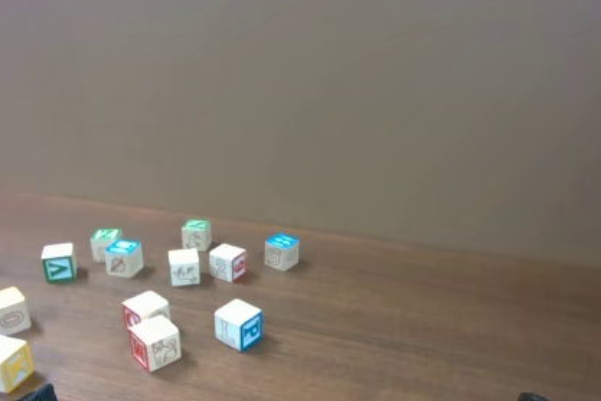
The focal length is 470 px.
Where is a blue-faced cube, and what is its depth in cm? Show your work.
Pixel: (239, 318)
Edge pixels: (215, 312), (261, 336)
Size in pixels = sqrt((261 - 215)**2 + (336 - 312)**2) = 52 px
Actual size ~ 4.5 cm
Depth = focal length * actual size / size in pixels = 470 * 4.5 / 52 = 40.7 cm
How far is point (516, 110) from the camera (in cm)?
52.4
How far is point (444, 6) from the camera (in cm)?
50.2
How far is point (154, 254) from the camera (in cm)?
56.5
